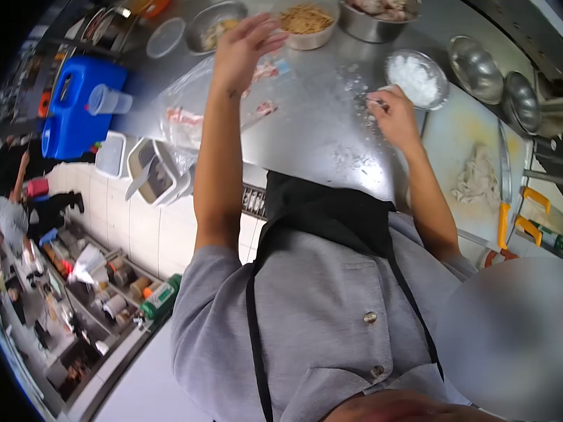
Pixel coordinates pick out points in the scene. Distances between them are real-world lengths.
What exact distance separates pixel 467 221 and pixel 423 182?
0.251 metres

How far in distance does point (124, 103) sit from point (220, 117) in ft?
1.751

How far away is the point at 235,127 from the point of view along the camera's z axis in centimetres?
30.3

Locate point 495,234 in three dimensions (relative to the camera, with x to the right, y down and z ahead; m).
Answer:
(0.610, 0.064, 0.388)

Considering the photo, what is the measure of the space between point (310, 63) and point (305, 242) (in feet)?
1.321

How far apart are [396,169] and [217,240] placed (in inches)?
15.68

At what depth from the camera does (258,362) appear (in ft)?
0.514

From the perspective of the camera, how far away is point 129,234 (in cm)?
166.6

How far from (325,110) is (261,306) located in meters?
0.405

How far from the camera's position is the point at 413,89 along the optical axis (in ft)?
1.210

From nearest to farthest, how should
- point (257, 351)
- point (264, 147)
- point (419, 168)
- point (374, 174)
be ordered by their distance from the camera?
point (257, 351)
point (419, 168)
point (374, 174)
point (264, 147)

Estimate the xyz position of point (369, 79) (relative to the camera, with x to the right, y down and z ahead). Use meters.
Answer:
(0.192, -0.304, 0.397)

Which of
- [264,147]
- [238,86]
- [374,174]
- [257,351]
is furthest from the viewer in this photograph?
[264,147]

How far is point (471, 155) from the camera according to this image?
358 millimetres

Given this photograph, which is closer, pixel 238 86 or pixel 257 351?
pixel 257 351

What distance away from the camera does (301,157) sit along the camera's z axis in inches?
18.26

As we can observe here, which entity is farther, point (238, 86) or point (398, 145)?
point (398, 145)

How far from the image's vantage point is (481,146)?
34.3 cm

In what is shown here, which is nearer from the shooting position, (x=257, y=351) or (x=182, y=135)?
(x=257, y=351)

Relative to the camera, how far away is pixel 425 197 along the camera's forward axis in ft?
1.029

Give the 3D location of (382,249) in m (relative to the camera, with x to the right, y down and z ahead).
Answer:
(0.116, 0.045, 0.228)

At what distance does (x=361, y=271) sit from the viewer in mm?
202

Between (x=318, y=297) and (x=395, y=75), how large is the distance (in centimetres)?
46.2
